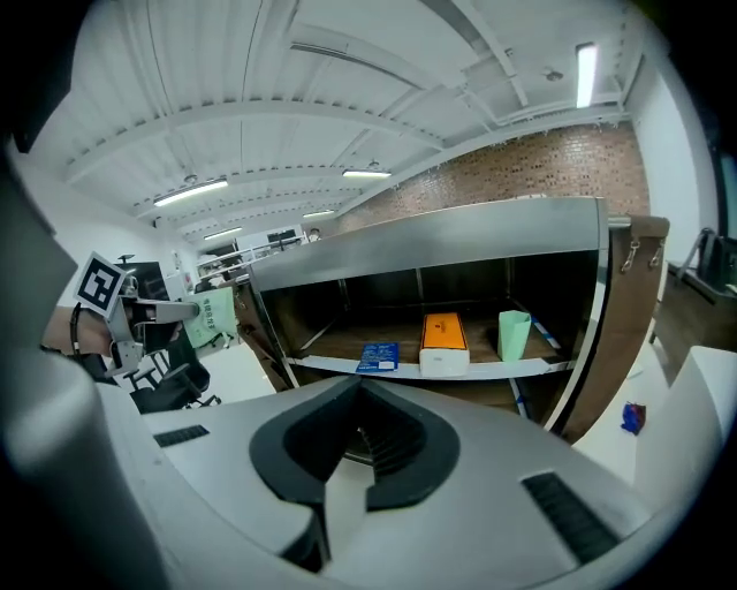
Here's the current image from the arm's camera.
### If you measured from the camera, would the spot at (384, 175) or the spot at (283, 270) be closer? Tell me briefly.
Looks like the spot at (283, 270).

### Give me the depth of the spot at (481, 263). Tell me briefly.
Estimated at 58.7cm.

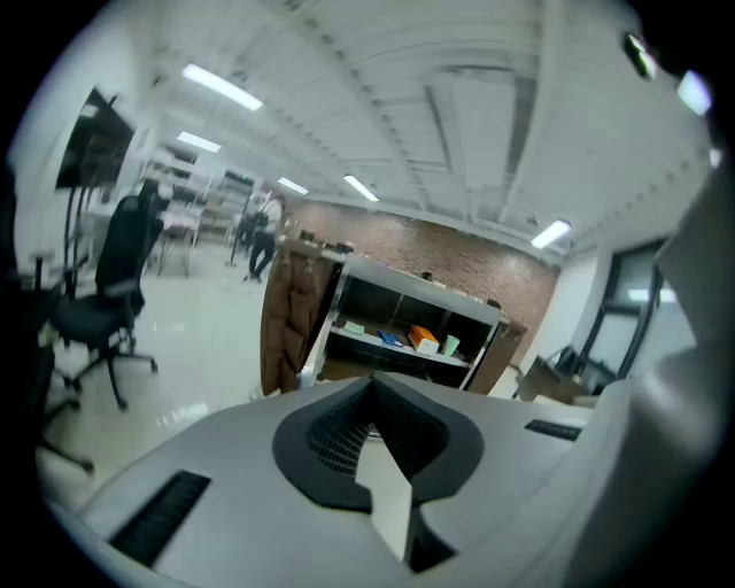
### If you measured from the camera, would the spot at (530, 301) or the spot at (372, 230) be closer? Tell me briefly.
Looks like the spot at (530, 301).

### Give me the depth of the spot at (467, 232). Tell me briefly.
Estimated at 353.5cm.

